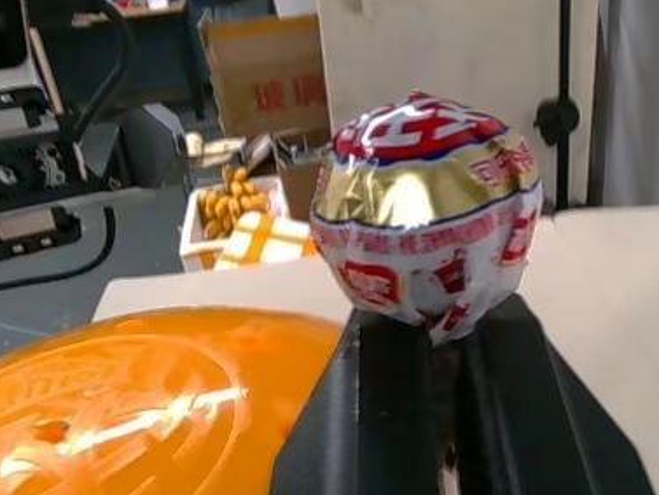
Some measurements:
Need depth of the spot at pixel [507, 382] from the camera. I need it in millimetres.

around 67 millimetres

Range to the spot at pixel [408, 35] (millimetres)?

around 944 millimetres

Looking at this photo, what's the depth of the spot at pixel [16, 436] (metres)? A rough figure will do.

around 0.13 metres

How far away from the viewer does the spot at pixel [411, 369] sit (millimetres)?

around 69 millimetres

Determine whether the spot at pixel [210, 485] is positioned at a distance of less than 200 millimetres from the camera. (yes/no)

yes

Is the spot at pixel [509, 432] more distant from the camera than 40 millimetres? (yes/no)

yes

